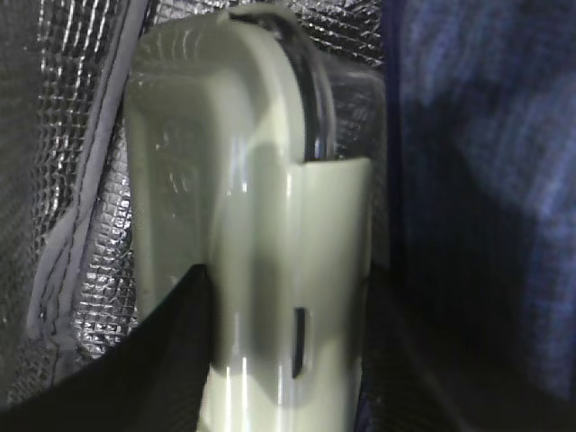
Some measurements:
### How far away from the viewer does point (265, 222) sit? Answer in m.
Roughly 0.094 m from the viewpoint.

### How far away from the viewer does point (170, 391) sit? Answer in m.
Roughly 0.068 m from the viewpoint.

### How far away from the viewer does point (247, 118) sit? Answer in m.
Roughly 0.092 m from the viewpoint.

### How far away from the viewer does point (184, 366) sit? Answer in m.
Roughly 0.081 m from the viewpoint.

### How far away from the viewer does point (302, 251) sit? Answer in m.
Roughly 0.094 m from the viewpoint.

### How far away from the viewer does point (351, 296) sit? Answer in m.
Roughly 0.102 m from the viewpoint.

